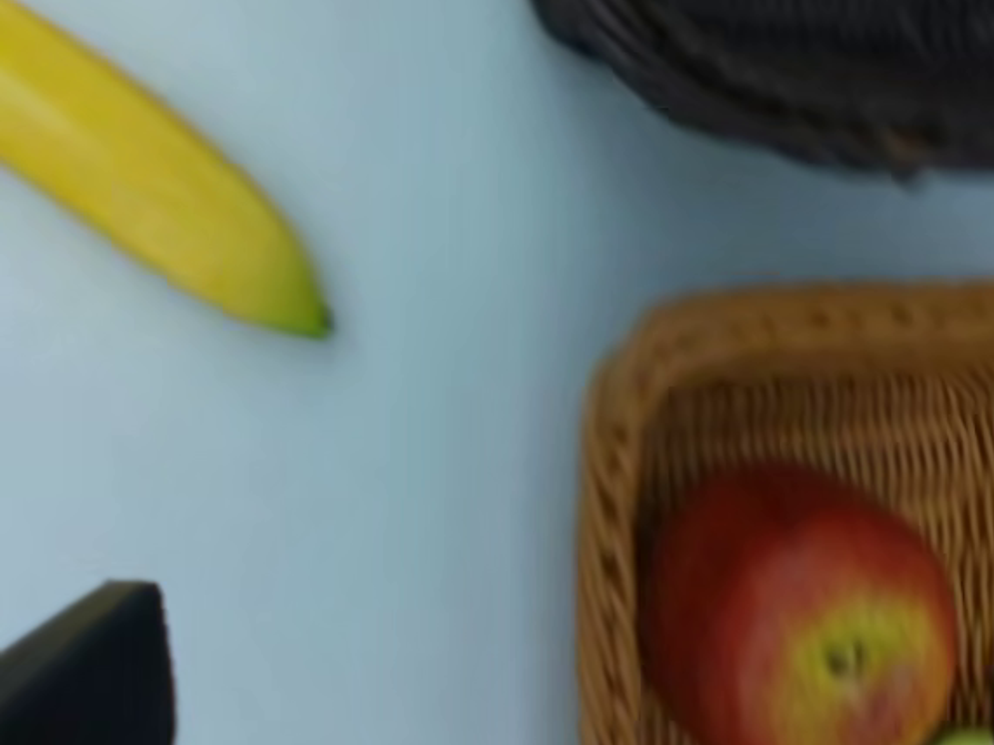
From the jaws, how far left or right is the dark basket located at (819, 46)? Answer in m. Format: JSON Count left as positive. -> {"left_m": -0.075}
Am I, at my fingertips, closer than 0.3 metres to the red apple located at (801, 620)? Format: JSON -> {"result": true}
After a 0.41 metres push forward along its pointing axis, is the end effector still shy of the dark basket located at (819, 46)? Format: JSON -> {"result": false}
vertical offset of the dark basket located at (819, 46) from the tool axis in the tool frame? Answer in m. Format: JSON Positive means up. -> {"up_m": 0.042}
